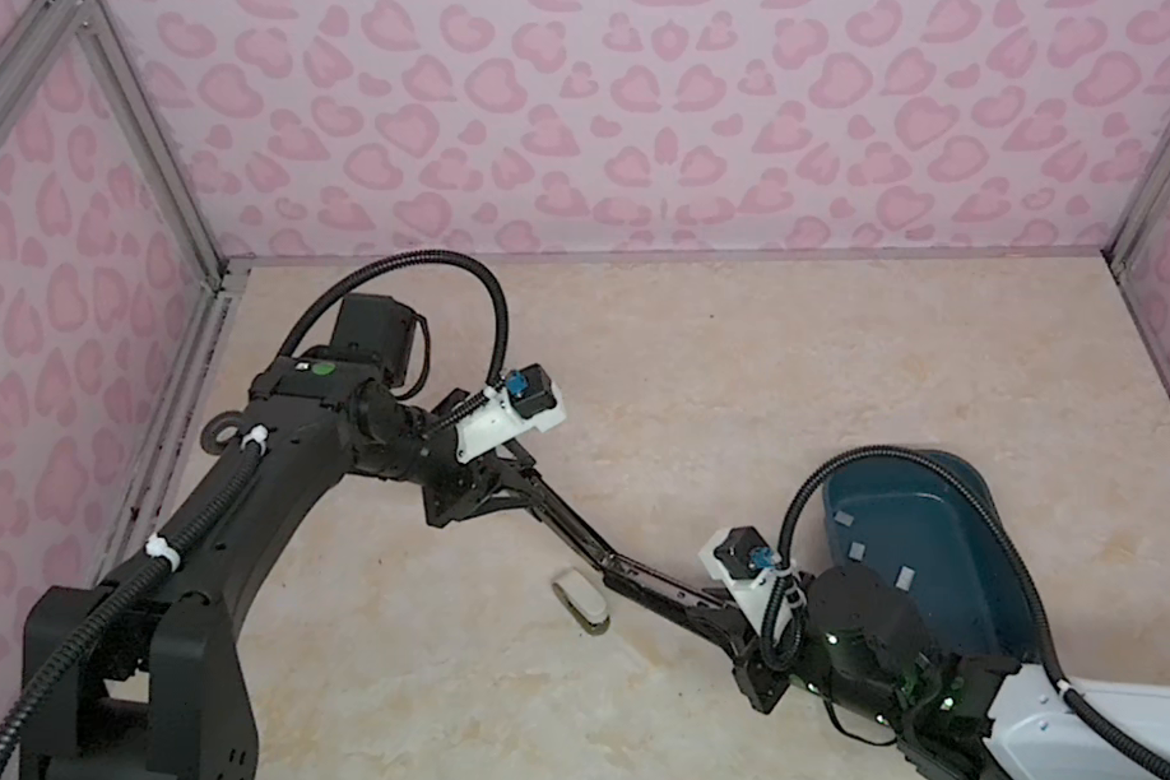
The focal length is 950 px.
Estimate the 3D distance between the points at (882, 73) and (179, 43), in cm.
77.2
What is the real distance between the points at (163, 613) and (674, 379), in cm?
71.8
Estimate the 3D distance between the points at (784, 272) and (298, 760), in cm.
77.7
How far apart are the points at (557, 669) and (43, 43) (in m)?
0.749
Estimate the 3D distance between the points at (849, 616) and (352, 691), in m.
0.490
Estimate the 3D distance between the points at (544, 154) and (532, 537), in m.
0.452
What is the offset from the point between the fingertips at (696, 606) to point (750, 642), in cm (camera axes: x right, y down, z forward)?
3.4, 0.4, -8.8
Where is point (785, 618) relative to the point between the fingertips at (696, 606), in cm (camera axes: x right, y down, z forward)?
6.4, -1.2, -8.1
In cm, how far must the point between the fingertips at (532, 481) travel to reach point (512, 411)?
13.0
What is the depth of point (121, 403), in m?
1.083
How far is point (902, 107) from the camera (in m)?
1.105
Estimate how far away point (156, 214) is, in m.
1.158
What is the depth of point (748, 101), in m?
1.095
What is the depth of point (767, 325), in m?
1.170
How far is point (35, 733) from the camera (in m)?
0.451
